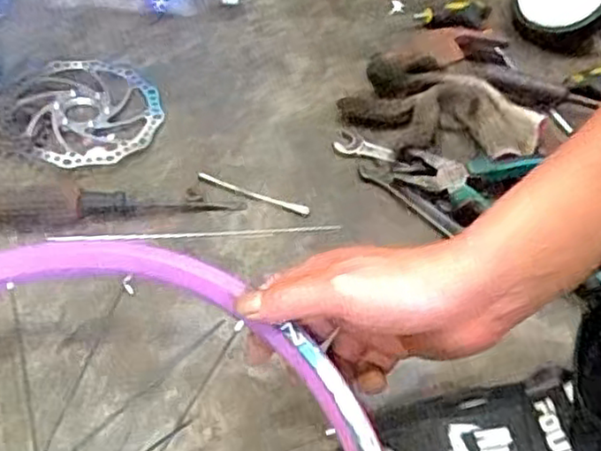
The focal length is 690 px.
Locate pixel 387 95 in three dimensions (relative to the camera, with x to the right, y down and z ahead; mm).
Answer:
(85, -129, 685)

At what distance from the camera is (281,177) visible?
0.641m

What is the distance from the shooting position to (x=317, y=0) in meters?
0.811

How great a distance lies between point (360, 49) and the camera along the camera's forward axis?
75.7cm

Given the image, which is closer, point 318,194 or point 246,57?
point 318,194

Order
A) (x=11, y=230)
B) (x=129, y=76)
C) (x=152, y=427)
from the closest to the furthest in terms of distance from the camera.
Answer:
1. (x=152, y=427)
2. (x=11, y=230)
3. (x=129, y=76)

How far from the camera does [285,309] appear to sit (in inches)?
15.55

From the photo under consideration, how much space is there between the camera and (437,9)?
2.598 ft

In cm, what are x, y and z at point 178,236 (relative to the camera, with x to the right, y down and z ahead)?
(-10.3, 0.9, 58.0)

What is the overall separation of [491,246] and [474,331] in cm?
4.8

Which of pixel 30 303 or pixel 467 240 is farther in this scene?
pixel 30 303

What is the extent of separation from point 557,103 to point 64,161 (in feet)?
1.587

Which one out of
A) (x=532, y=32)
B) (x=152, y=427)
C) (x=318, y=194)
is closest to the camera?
(x=152, y=427)

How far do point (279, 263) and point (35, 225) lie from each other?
209mm

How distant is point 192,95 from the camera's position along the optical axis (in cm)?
69.4

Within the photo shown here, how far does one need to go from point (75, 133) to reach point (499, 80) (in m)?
0.426

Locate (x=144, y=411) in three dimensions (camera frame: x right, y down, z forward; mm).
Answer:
(-111, 132, 493)

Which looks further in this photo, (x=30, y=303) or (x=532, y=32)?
(x=532, y=32)

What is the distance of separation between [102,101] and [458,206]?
349mm

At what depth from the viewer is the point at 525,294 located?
374 millimetres

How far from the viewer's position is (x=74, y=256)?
453mm

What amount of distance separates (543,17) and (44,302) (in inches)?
23.94

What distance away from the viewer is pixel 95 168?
0.614 m
